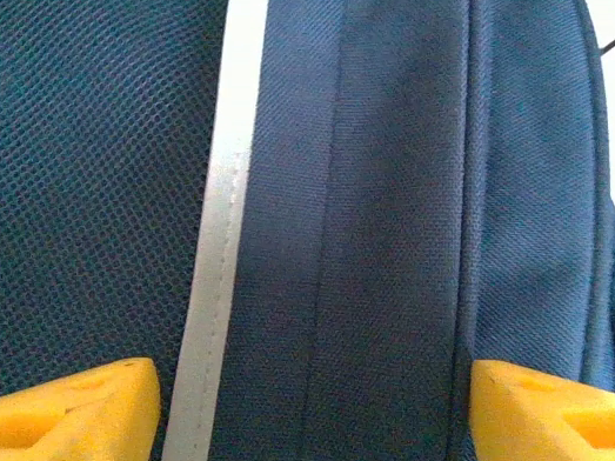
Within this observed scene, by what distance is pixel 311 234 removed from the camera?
0.109m

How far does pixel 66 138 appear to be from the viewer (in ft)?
0.337

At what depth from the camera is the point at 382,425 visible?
0.338 feet

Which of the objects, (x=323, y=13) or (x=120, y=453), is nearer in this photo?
(x=120, y=453)

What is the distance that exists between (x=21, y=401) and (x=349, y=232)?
7.1cm

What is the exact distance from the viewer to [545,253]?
0.357 feet

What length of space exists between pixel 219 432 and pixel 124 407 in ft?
0.093

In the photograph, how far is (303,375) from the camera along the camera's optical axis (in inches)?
4.20

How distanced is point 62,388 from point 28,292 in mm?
31

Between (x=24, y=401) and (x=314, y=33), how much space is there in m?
0.097

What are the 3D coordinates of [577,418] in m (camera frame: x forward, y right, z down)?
(0.072, 0.042, 0.029)

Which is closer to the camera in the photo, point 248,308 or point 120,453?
point 120,453

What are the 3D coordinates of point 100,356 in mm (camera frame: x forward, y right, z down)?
(99, -44, 27)

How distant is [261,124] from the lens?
0.345ft

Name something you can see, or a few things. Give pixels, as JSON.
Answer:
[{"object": "bag", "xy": [401, 164]}]

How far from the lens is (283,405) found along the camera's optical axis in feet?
0.343

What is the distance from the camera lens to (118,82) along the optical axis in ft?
0.349
